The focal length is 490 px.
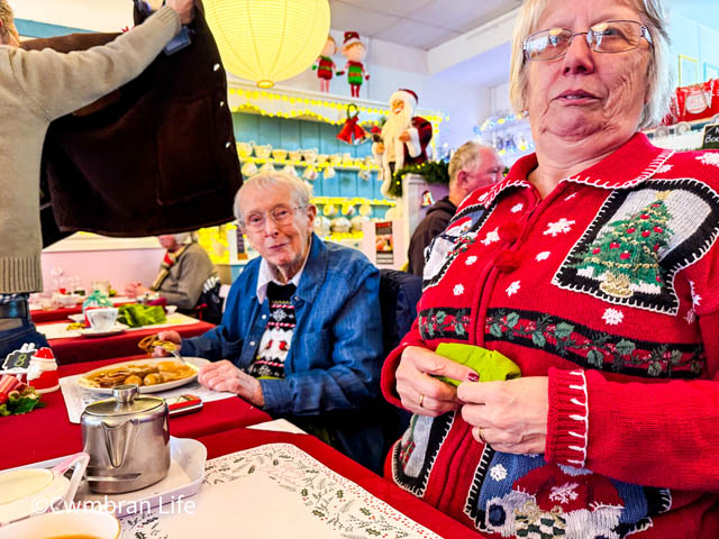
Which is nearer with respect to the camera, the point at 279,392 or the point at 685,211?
the point at 685,211

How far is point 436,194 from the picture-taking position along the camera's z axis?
12.8 ft

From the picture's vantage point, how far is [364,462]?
139 centimetres

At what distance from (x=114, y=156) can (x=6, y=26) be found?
43cm

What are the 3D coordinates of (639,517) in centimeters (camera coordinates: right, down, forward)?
(40, 35, 71)

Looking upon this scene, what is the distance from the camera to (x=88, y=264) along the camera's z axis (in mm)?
4844

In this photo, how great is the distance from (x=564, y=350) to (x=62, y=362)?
6.45ft

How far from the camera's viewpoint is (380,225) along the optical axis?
395cm

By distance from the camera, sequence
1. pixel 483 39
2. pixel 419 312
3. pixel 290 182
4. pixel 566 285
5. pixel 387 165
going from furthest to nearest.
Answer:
pixel 483 39 → pixel 387 165 → pixel 290 182 → pixel 419 312 → pixel 566 285

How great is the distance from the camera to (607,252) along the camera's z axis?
752mm

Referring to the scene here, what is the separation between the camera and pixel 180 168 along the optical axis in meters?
1.51

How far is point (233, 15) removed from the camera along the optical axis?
239 cm

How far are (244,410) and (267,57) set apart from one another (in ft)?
7.09

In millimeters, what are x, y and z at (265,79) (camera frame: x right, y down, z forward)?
(-545, -1107, 2877)

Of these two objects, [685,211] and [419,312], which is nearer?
[685,211]

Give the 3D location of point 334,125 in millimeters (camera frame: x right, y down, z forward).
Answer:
(-305, -1740, 5965)

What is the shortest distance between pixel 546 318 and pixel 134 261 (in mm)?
5097

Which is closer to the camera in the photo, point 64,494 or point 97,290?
point 64,494

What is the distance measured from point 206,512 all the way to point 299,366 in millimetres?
851

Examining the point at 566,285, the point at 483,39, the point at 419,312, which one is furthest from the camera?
the point at 483,39

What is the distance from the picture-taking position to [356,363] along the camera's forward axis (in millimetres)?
1463

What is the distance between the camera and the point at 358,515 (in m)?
0.67

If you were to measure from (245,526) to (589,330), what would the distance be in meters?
0.55
